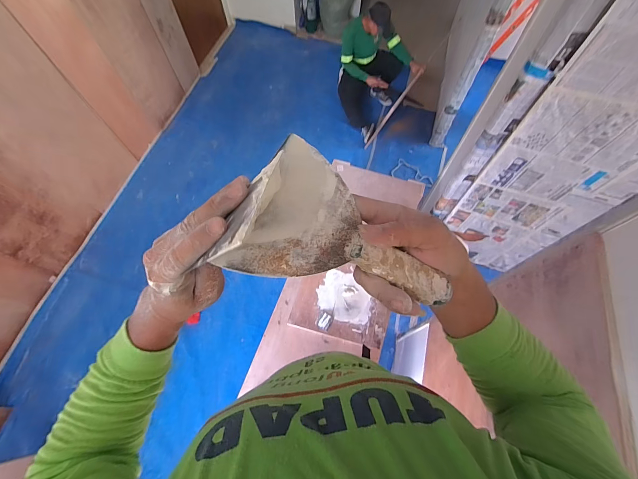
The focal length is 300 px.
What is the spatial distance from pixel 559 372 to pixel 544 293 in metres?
0.443

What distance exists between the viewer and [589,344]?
541mm

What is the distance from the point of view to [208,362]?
2236 millimetres

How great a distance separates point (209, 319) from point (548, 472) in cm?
240.1

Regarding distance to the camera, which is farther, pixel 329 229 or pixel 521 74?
pixel 521 74

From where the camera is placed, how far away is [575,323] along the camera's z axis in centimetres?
58.3

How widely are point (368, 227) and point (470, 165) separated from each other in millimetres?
1686

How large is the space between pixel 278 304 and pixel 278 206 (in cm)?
148.5

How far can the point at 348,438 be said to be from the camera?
241 mm

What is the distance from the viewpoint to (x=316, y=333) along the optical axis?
5.253 ft

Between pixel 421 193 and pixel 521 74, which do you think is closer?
pixel 521 74

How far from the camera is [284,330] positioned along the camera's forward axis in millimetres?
1606

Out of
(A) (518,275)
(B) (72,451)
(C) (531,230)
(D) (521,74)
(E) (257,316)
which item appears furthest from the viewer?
(E) (257,316)

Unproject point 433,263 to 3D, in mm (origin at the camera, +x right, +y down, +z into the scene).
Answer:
(101, 21, 261)

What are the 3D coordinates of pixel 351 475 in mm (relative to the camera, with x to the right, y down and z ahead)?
(23, 167, 211)

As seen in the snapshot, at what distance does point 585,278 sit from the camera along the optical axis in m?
0.582

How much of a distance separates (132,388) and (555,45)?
1.533 m

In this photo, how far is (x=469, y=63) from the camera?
7.658ft

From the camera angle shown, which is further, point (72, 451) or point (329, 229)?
point (72, 451)

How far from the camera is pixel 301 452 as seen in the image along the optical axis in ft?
0.760

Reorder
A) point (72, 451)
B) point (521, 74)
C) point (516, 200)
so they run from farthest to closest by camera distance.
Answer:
point (516, 200)
point (521, 74)
point (72, 451)

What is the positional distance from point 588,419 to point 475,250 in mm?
2276

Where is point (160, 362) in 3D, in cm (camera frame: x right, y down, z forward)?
(-18.1, 14.0, 33.8)
